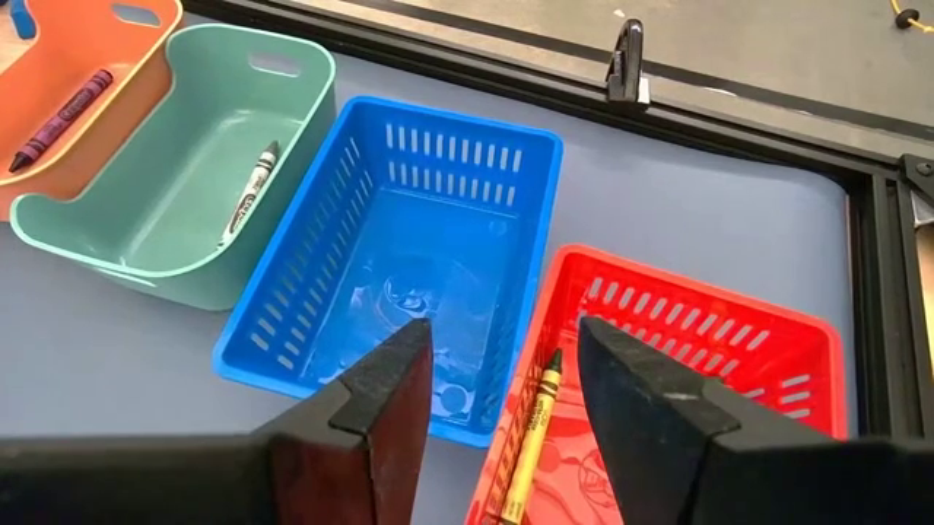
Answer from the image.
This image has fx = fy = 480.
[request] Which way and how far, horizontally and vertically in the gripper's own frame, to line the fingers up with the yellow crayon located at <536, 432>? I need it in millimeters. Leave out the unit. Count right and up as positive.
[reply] (20, -87)
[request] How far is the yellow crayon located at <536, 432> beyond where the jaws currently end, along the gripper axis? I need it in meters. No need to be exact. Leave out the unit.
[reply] 0.07
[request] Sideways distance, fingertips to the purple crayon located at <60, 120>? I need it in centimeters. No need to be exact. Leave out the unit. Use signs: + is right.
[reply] -26
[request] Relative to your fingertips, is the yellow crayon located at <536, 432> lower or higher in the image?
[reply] lower
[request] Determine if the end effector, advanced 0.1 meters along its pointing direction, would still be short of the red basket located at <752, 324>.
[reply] no
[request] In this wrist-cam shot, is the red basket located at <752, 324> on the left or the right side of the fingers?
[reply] right
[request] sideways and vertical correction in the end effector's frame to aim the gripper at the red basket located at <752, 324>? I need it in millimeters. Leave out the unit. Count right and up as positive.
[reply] (107, -37)
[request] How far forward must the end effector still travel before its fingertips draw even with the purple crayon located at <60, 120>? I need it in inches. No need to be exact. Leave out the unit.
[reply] 8
